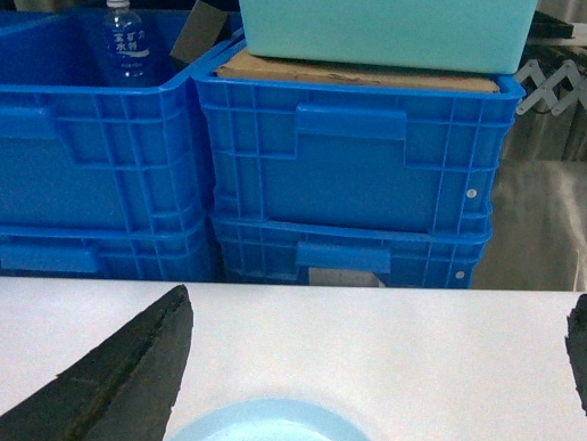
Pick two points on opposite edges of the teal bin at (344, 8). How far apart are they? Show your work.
Real size ≈ 30.0 cm
Edge pixels: (239, 3), (531, 18)
Apparent size = √((531 - 239)² + (18 - 3)²) = 292 px
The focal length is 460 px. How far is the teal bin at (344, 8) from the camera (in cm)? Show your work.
Distance from the camera = focal length · real size / apparent size = 460 · 30.0 / 292 = 47.3 cm
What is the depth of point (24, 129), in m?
0.41
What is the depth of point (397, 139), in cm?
43.7
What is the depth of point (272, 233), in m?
0.51
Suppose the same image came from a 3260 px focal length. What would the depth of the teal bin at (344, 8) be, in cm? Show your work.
Distance from the camera = focal length · real size / apparent size = 3260 · 30.0 / 292 = 334.9 cm
